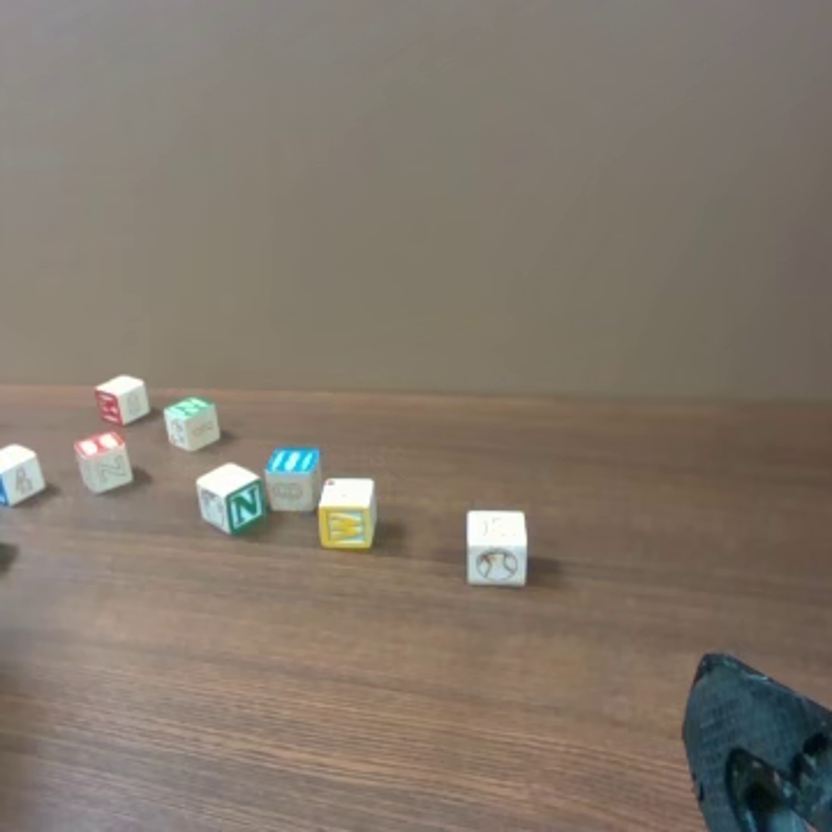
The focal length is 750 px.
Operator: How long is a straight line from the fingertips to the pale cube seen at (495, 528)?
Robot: 317 mm.
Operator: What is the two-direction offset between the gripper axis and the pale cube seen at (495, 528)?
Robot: 88 mm to the right, 149 mm down.
